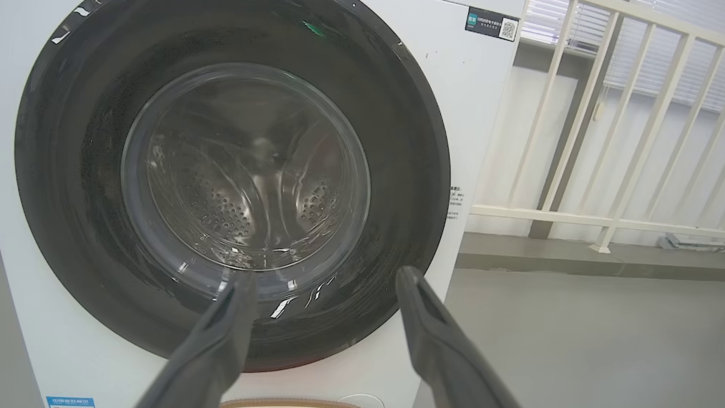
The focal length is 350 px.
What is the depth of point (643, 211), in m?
1.701
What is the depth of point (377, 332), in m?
0.547
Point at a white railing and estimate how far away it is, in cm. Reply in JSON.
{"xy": [692, 31], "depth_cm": 133.3}
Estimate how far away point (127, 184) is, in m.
0.421
